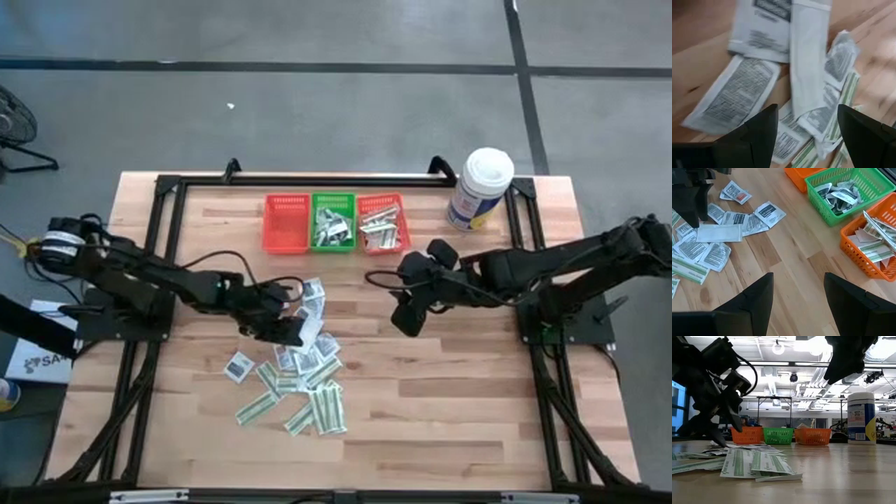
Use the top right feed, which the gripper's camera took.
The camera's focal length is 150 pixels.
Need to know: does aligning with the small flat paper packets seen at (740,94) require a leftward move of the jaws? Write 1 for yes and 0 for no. 1
